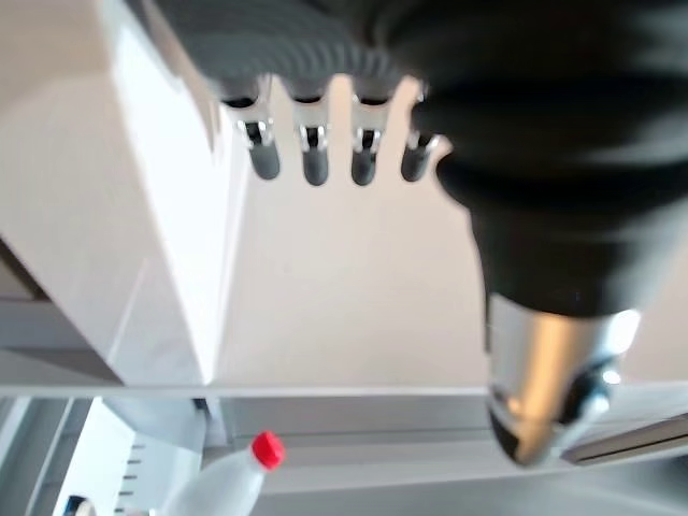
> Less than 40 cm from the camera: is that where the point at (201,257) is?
yes
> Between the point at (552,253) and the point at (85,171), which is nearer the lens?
the point at (552,253)
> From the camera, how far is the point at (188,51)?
8.0 cm
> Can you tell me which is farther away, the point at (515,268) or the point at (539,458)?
the point at (539,458)
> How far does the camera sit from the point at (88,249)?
12.5 cm
